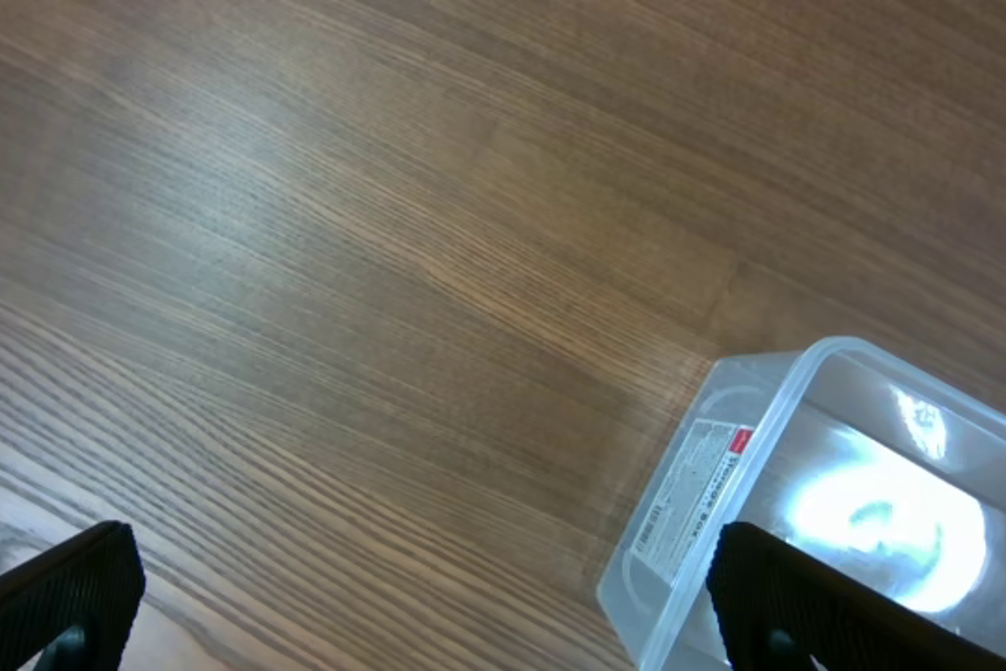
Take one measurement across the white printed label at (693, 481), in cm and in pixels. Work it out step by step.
Actual size ≈ 8.3 cm
Endpoints: (648, 568), (725, 423)
Size in the image = √((725 − 648)² + (568 − 423)²) = 164 px
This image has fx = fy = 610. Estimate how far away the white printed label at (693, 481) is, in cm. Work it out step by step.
Distance = focal length × actual size ÷ size in the image = 610 × 8.3 ÷ 164 = 30.9 cm
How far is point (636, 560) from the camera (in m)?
0.316
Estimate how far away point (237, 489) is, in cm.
34.0
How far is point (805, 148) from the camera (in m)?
0.359
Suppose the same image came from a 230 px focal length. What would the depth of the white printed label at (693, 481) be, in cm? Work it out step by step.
Distance = focal length × actual size ÷ size in the image = 230 × 8.3 ÷ 164 = 11.6 cm
